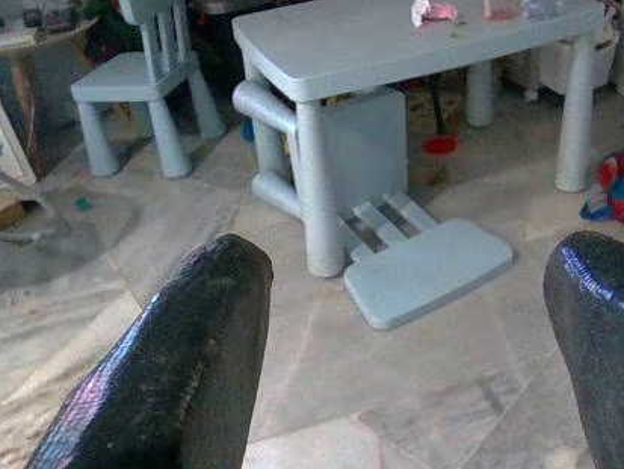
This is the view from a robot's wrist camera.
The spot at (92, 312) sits 136 centimetres from the camera.
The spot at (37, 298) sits 144 centimetres from the camera.
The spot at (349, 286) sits 126 centimetres from the camera.
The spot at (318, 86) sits 112 centimetres from the camera.
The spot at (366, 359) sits 112 centimetres from the camera.
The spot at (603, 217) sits 134 centimetres from the camera.
